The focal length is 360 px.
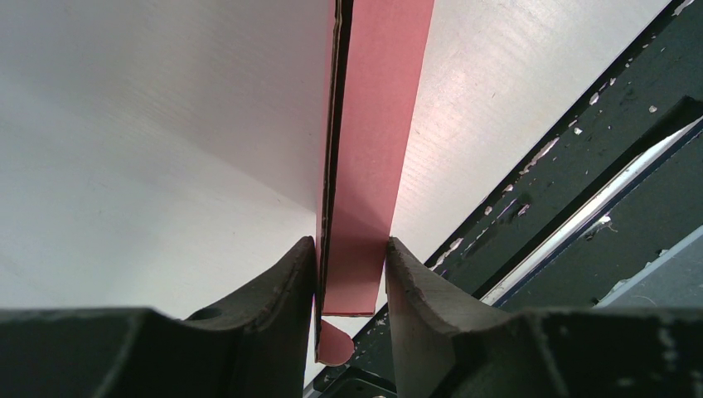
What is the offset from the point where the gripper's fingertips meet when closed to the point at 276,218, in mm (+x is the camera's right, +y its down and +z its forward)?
(-46, -7, 71)

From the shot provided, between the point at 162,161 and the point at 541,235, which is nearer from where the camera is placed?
the point at 162,161

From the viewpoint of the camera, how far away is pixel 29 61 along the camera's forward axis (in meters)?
0.17

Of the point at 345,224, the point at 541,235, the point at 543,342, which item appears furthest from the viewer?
the point at 541,235

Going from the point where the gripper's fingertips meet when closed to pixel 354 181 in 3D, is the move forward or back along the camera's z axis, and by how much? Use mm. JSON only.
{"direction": "back", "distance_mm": 32}

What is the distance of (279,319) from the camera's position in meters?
0.07

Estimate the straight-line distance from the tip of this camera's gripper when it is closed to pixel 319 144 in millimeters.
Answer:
71

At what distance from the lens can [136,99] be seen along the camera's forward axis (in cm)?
18.5

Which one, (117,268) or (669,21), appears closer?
(669,21)

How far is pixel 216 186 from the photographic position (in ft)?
0.69

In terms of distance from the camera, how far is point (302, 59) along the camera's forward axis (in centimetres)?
17.7

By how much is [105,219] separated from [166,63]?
10.8cm

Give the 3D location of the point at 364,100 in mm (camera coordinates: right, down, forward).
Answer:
(3, -30, 105)

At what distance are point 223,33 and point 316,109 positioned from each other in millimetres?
57

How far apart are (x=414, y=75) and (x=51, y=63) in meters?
0.18

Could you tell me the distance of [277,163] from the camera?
203 millimetres

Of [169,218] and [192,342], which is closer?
[192,342]

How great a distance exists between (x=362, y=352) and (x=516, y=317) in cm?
26.4

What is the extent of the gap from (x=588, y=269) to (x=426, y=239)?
0.11 m

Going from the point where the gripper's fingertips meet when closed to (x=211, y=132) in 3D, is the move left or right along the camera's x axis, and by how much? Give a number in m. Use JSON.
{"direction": "left", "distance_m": 0.076}

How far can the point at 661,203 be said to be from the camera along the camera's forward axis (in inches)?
8.36

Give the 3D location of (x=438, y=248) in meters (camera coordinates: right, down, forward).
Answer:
(0.056, 0.031, 0.232)

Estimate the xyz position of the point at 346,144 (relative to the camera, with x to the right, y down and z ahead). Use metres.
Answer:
(-0.002, -0.017, 0.110)

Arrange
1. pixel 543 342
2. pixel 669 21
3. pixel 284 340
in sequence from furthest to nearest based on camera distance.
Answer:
pixel 669 21
pixel 284 340
pixel 543 342

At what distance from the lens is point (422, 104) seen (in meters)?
0.19

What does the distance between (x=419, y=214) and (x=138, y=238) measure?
0.18 metres

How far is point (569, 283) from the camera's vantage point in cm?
24.2
